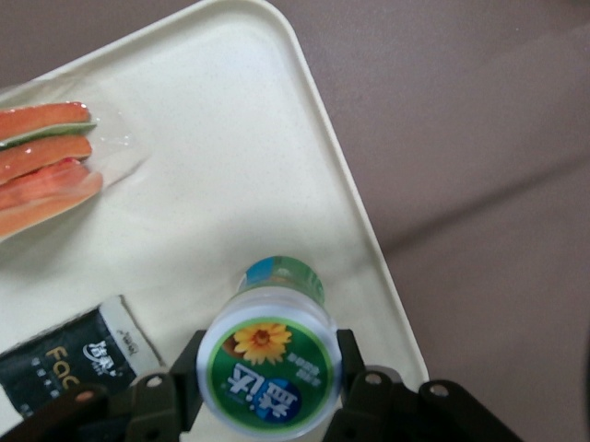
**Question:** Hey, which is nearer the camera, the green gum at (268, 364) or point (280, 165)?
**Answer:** green gum at (268, 364)

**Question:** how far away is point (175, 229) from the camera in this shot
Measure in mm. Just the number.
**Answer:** 207

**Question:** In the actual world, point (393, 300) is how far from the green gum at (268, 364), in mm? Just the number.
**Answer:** 107

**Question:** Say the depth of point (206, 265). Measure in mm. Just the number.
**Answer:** 210

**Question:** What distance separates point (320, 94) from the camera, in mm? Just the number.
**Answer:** 197

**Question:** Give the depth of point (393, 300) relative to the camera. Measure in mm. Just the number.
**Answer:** 210

